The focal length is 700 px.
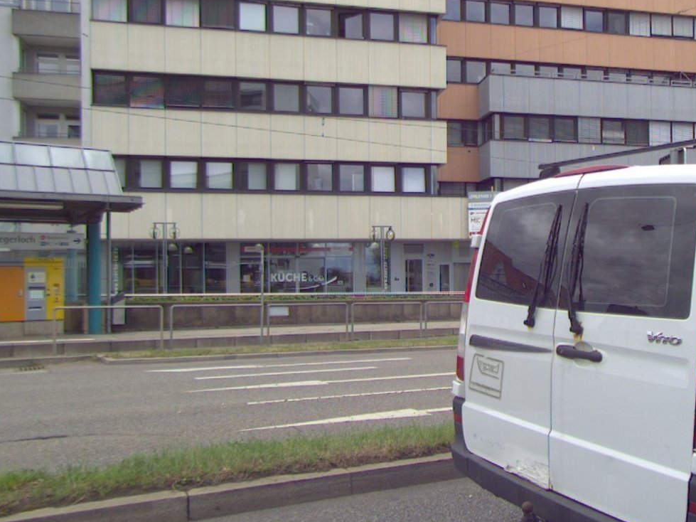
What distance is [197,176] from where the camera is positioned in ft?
116

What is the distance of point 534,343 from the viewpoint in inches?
106

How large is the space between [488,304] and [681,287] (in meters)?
0.92

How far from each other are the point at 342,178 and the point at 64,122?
13800 mm

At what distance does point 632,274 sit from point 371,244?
3822cm

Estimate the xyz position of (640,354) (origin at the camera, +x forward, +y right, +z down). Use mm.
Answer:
(2233, 979, 301)

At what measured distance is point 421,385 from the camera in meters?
9.10

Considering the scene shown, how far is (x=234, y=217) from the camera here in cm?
3518

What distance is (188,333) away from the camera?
18.7m

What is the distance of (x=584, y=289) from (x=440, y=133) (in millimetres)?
33535

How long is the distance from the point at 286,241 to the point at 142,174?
299 inches

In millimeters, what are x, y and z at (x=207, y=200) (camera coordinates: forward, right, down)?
(35067, -6639, -2819)

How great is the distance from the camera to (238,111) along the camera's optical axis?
116 feet

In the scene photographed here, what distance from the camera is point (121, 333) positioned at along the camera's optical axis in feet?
59.6

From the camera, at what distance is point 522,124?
41996 millimetres

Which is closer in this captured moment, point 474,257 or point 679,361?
point 679,361

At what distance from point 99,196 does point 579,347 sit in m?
17.4

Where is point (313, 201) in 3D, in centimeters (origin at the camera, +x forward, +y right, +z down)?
(3564, -162, -287)

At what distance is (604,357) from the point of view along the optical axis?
236 cm

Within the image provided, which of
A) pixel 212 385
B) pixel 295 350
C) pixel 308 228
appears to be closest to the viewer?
pixel 212 385

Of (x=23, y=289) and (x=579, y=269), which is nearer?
(x=579, y=269)

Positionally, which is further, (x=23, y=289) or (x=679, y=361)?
(x=23, y=289)

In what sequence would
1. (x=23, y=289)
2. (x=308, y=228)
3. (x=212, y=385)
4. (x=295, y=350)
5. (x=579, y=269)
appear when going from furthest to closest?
1. (x=308, y=228)
2. (x=23, y=289)
3. (x=295, y=350)
4. (x=212, y=385)
5. (x=579, y=269)
